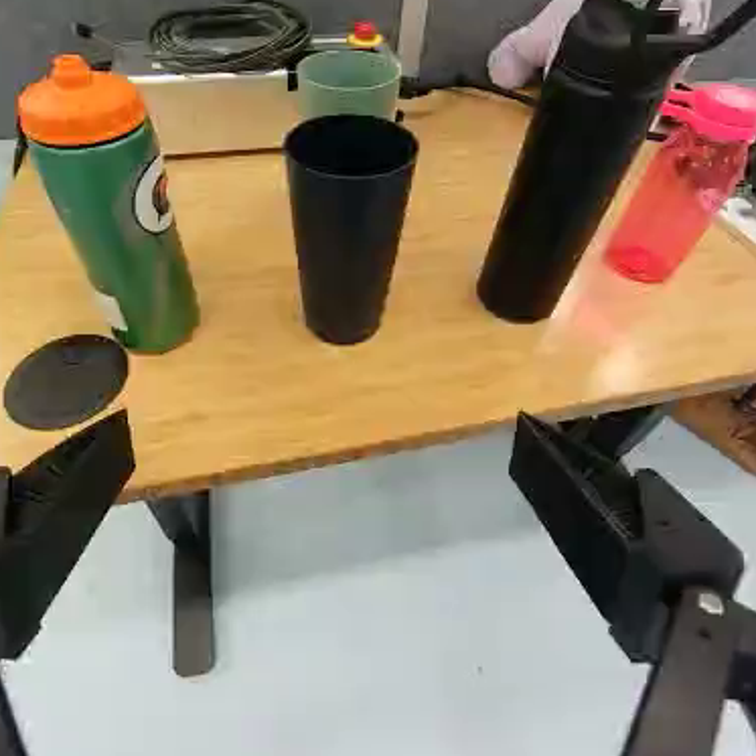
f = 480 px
Question: The tall black cup — how wide is it in reality?
a: 7.5 centimeters
b: 15.3 centimeters
c: 31.3 centimeters
d: 3.6 centimeters
Answer: a

Question: Need the tall black cup's length.
a: 18.0 centimeters
b: 35.7 centimeters
c: 4.5 centimeters
d: 9.0 centimeters
Answer: a

Question: Would you say the wooden table or the tall black cup is farther from the camera?
a: the tall black cup
b: the wooden table
Answer: b

Question: Depth of the black bottle from the viewer?
a: 15.0 centimeters
b: 32.1 centimeters
Answer: b

